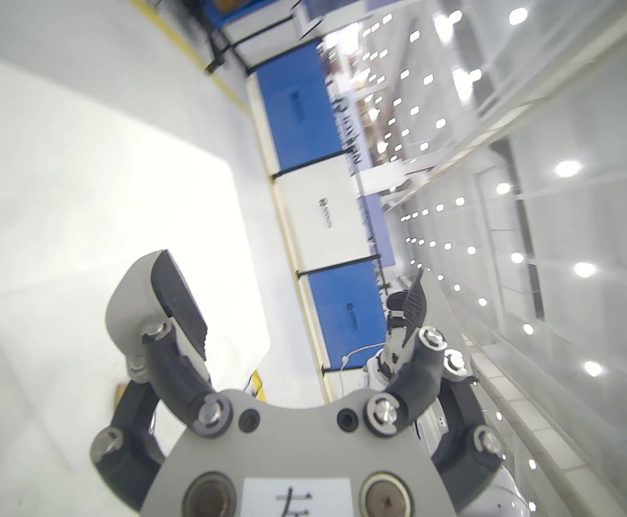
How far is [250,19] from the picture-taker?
2.22 m

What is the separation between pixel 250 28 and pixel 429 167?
6.59 m

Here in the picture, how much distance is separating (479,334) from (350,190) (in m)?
8.24

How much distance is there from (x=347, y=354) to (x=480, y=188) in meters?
6.89

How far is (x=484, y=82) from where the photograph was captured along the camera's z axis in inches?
191.36

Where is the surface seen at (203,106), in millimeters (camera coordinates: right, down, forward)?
(-835, -1242, 1857)

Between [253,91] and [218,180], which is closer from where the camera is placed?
[218,180]

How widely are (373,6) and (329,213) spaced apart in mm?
2260

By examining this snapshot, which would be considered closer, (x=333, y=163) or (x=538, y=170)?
(x=333, y=163)

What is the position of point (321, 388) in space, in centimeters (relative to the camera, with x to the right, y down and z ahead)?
(22.4, 184.6, 329.5)

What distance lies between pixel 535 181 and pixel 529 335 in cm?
422.0

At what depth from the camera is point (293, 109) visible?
9.453 ft

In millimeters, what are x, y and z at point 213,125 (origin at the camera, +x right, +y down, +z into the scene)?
(-787, -1148, 1972)

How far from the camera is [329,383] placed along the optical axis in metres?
3.47

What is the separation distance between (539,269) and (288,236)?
660.1cm

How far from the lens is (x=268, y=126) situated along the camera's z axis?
9.823 ft

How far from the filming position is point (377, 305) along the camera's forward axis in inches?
122.26

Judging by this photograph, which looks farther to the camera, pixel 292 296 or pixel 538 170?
pixel 538 170

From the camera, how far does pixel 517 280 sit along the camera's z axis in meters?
6.33

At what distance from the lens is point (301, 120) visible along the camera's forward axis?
288.4 cm

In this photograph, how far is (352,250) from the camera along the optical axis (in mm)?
3118

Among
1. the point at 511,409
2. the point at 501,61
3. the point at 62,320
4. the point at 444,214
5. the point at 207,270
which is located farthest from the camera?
the point at 444,214

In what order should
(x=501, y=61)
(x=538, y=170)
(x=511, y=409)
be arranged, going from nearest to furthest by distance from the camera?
(x=501, y=61) < (x=538, y=170) < (x=511, y=409)
